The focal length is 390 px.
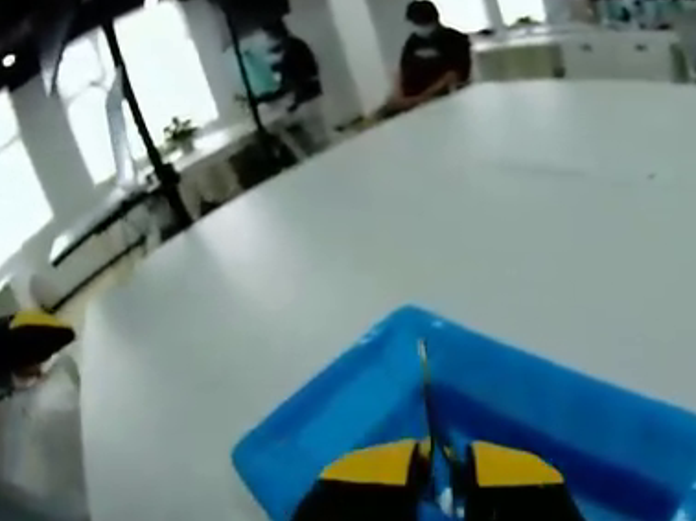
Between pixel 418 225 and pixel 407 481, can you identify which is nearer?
pixel 407 481

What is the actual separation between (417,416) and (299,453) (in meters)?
0.068

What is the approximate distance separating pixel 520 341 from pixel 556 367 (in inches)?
3.40

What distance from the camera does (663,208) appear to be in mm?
262

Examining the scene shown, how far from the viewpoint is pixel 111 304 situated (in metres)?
0.560

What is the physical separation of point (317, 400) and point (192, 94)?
4163mm

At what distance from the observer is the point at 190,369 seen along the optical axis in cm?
32.7

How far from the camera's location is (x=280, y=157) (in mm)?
2294

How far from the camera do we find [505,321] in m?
0.239

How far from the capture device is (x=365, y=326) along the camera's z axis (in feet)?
0.952

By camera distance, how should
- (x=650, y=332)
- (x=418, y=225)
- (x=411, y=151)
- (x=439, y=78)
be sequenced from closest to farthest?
(x=650, y=332)
(x=418, y=225)
(x=411, y=151)
(x=439, y=78)

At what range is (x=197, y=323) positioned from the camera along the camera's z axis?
39.4 centimetres

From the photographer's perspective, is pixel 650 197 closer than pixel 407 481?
No

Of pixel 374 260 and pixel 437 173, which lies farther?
pixel 437 173

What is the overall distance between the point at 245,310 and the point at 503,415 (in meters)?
0.278

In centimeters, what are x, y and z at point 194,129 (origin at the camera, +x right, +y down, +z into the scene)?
(-125.9, -99.4, 280.0)

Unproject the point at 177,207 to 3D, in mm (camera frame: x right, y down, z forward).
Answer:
(-423, -124, 887)

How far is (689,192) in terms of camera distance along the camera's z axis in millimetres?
263

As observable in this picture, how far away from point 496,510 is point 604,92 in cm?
86.7

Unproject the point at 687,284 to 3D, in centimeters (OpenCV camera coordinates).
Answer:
(22.3, 1.8, 18.7)

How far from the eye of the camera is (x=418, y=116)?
2.841 ft

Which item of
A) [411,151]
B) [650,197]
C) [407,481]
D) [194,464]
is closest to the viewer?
[407,481]

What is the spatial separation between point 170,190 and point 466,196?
734 millimetres
